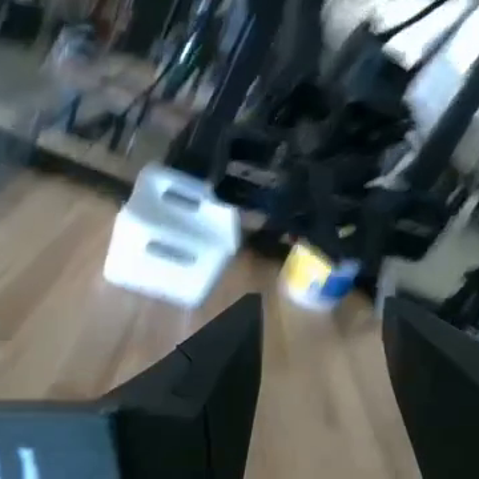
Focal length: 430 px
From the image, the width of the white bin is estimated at 12.8cm.
